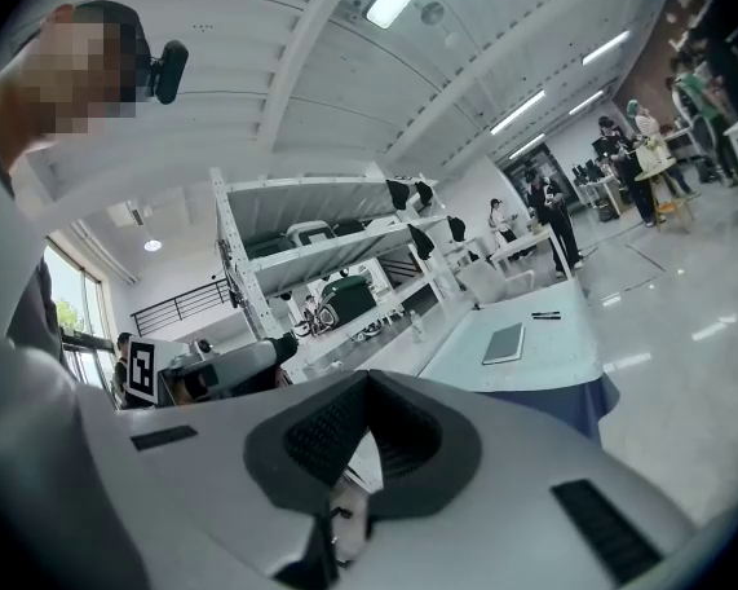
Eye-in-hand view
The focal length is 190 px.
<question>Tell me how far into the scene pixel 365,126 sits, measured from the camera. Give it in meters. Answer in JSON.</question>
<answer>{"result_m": 1.90}</answer>
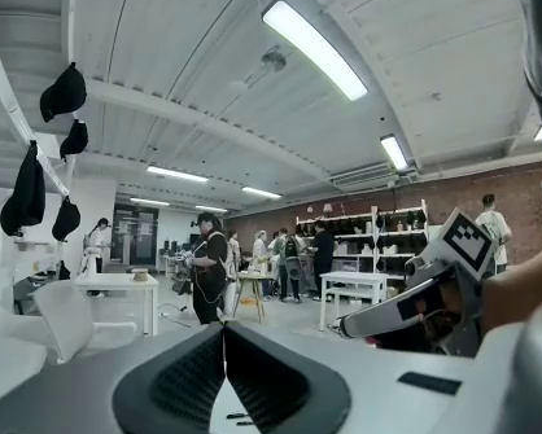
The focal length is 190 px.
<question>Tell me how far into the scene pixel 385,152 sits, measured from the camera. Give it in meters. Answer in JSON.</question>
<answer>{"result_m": 3.52}</answer>
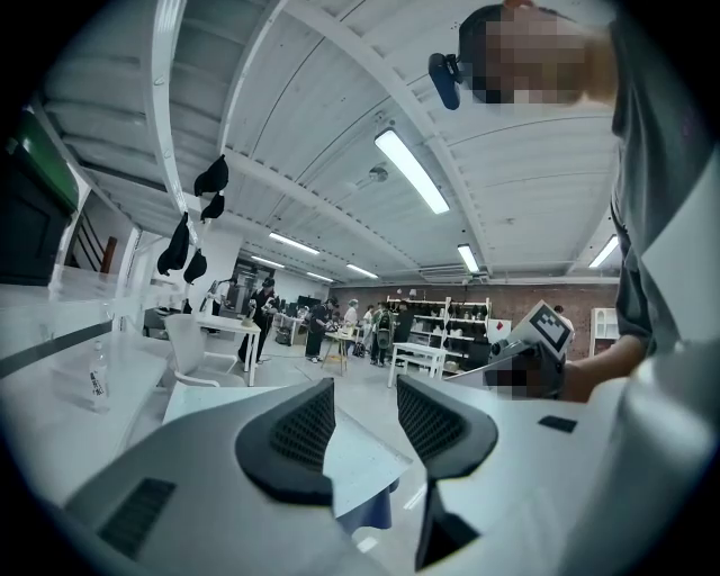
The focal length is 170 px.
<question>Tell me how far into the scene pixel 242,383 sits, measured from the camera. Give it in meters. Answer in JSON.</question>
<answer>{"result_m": 1.08}</answer>
